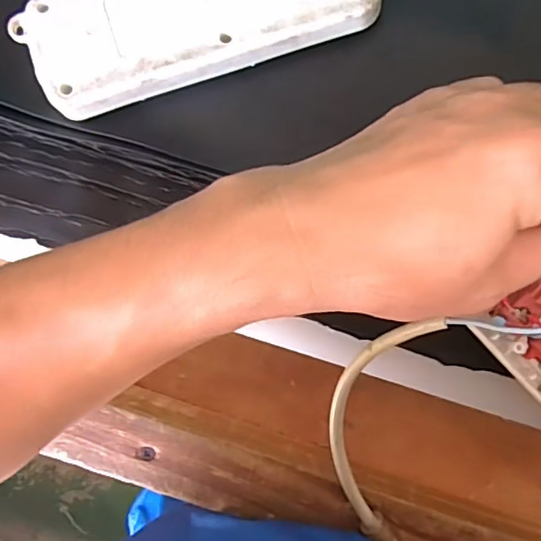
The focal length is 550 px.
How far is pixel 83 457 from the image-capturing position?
0.990 feet

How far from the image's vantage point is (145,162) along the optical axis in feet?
0.88

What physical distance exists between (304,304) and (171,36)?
14.2cm

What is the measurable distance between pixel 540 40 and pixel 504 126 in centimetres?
12.8

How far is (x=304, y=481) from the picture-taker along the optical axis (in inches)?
11.62

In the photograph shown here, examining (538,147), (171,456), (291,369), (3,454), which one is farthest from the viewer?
(291,369)

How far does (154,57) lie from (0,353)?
13.7 centimetres

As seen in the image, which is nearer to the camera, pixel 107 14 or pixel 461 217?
pixel 461 217

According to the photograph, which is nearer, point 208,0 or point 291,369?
point 208,0

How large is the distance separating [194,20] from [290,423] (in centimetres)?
22.6

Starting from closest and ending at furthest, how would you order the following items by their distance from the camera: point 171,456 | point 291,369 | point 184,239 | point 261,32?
1. point 184,239
2. point 261,32
3. point 171,456
4. point 291,369

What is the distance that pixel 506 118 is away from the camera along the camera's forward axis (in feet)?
0.52

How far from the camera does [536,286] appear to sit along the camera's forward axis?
0.22m

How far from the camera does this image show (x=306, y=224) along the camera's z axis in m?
0.17

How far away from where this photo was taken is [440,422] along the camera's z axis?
1.068 ft

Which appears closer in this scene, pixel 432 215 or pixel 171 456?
pixel 432 215

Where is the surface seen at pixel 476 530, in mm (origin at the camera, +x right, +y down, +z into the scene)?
(108, 136, 287)

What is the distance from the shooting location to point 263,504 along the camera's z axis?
29.7 centimetres

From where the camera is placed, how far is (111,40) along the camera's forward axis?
242 millimetres

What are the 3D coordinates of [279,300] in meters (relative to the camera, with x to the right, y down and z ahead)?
(0.003, 0.009, 0.169)

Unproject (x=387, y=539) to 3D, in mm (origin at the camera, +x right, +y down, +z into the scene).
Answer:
(59, 134, 278)

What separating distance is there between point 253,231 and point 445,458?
229 mm

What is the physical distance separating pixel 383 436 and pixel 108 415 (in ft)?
0.52
